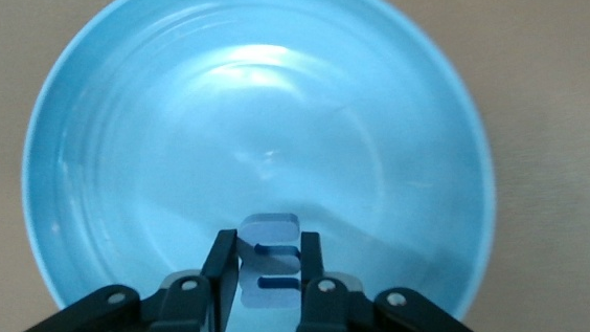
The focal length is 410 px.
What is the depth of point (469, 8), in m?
0.176
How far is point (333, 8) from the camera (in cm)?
16.5
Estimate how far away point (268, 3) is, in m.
0.170
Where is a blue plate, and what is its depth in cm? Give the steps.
Position in the image: (234, 90)
Endpoints: (28, 129), (485, 142)
Apparent size = √((485 − 28)² + (142 − 129)²) = 457 px
Physical size ≈ 18.9 cm
Distance = focal length × physical size ÷ apparent size = 410 × 18.9 ÷ 457 = 17.0 cm
